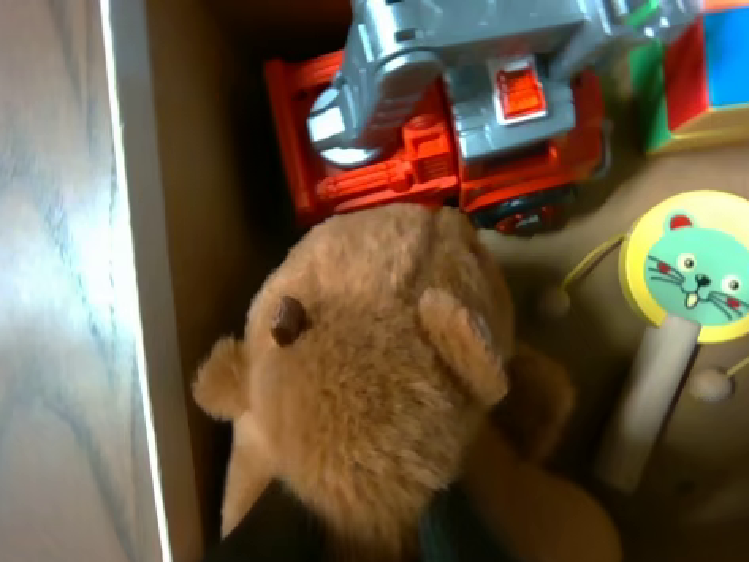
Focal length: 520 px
(1) If I put my fingers on the right side of the red toy near [513, 192], from the camera's view, are they between the red toy near [513, 192] and the brown toy near [364, 377]?
Solution: no
(2) Looking from the camera, where would a wedge on the brown toy near [364, 377] stop it from drifting sideways into the red toy near [513, 192], left or right?
Solution: right
(3) If the gripper traveled in a straight line from the camera to each object, which trip would be longer, the brown toy near [364, 377] or the red toy near [513, 192]?
Solution: the red toy
